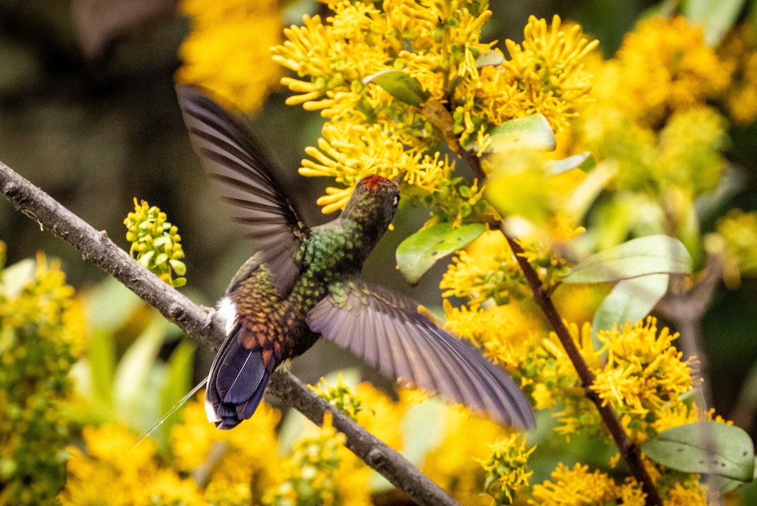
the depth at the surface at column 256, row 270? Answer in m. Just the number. 0.247
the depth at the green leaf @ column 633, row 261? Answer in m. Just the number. 0.230
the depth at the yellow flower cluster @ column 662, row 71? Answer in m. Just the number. 0.343
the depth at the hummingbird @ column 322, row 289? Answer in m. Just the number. 0.242
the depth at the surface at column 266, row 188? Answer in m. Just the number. 0.231
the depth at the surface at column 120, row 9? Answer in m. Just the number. 0.406
